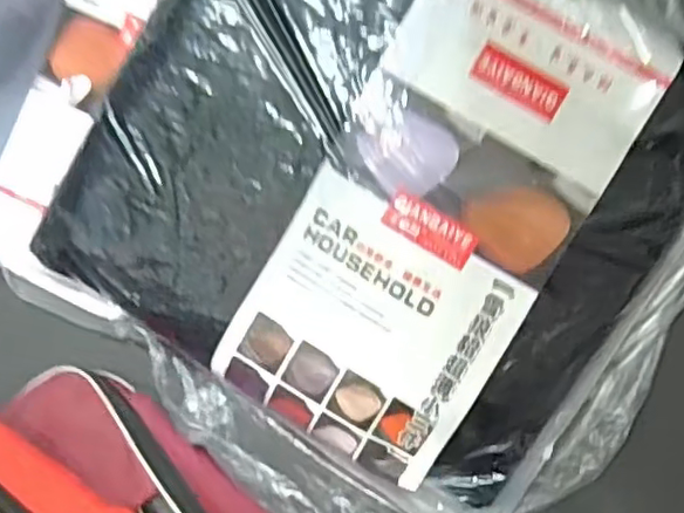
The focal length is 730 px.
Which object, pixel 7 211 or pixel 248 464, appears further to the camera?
pixel 7 211

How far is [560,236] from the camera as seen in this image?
63.1cm

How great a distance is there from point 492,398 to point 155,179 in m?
0.38

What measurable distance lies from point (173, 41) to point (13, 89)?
22.2 cm

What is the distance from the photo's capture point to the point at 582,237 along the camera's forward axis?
62.9 cm

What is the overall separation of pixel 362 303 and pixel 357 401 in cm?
9.1

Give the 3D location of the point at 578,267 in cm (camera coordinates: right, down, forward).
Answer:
(21.3, 1.0, 63.4)

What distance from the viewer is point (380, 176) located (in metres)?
0.66

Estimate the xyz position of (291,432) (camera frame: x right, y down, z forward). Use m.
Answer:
(-0.047, 0.172, 0.721)

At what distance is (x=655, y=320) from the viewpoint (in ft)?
2.12

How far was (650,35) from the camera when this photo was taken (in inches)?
23.83

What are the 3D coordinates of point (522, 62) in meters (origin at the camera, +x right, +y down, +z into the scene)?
(0.162, -0.173, 0.632)

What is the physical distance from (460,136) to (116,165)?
12.90 inches

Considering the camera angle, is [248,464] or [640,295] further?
[248,464]

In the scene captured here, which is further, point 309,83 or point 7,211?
point 7,211

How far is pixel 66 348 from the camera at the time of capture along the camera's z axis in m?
0.95

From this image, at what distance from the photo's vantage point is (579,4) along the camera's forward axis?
616 mm

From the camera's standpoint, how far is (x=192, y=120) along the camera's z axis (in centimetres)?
69.6

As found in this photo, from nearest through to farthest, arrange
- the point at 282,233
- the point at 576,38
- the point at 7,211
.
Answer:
the point at 576,38 → the point at 282,233 → the point at 7,211

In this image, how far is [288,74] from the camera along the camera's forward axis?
669 mm

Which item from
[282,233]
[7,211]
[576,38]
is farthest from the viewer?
[7,211]

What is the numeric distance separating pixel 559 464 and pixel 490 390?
10.5cm

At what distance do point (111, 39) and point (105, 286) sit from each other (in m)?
0.28
